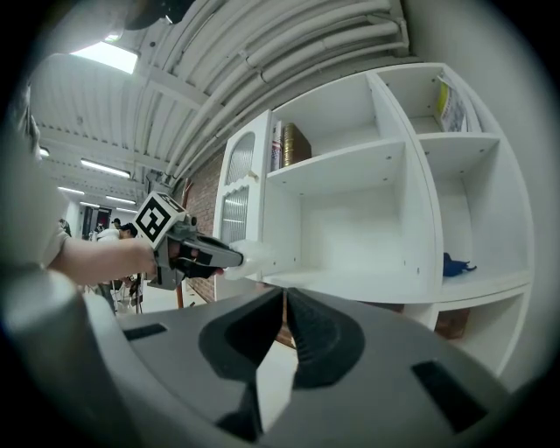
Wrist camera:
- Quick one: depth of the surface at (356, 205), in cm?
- Around 45.7 centimetres.
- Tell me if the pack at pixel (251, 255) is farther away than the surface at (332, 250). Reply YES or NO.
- NO.
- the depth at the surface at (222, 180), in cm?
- Around 55.9 centimetres.
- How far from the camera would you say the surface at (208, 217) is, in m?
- Around 1.318 metres.
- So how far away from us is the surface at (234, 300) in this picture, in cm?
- Around 7.9 centimetres.
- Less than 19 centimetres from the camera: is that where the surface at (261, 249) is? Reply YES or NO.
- NO.
